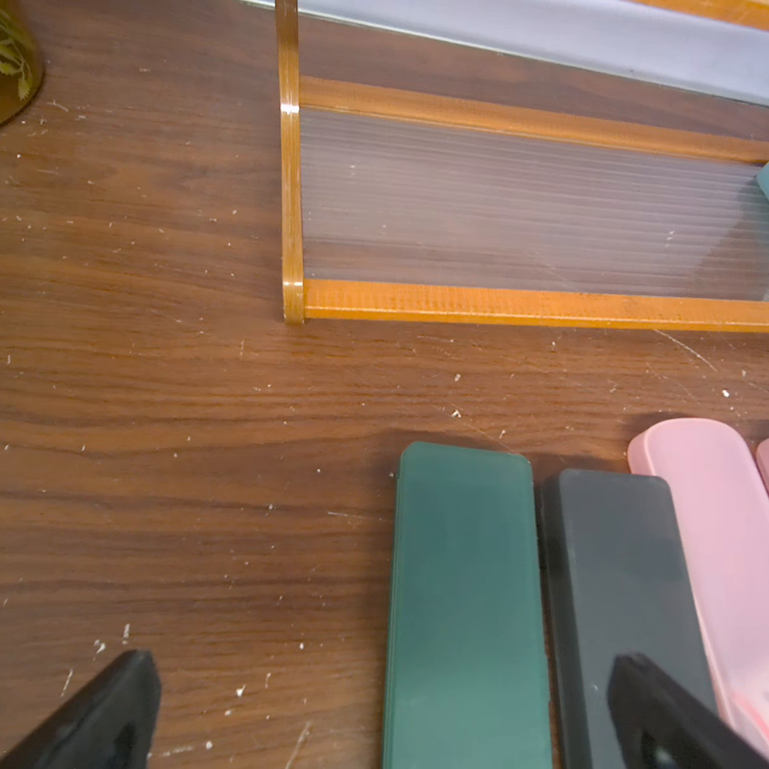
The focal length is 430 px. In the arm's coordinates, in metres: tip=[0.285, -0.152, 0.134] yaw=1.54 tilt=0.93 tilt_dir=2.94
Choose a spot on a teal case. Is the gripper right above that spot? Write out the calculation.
Teal case: pixel (466, 709)
Going straight down, the gripper lands at: (340, 648)
Gap right in the image ≈ 0.050 m
Gap up in the image ≈ -0.021 m
Image right, in the arm's axes = (cos(yaw), sin(yaw)) = (cos(1.54), sin(1.54)) = (0.031, 1.000)
Image up, in the arm's axes = (-sin(yaw), cos(yaw)) = (-1.000, 0.031)
Move = gap right × image right + gap up × image up = 0.050 × (0.031, 1.000) + (-0.021) × (-1.000, 0.031) = (0.023, 0.049) m
New position = tip + move = (0.285, -0.152) + (0.023, 0.049) = (0.308, -0.103) m
Distance to move = √(0.023² + 0.049²) = 0.054 m
Lined up (within 0.02 m)? 0.054 ≥ 0.02, so no
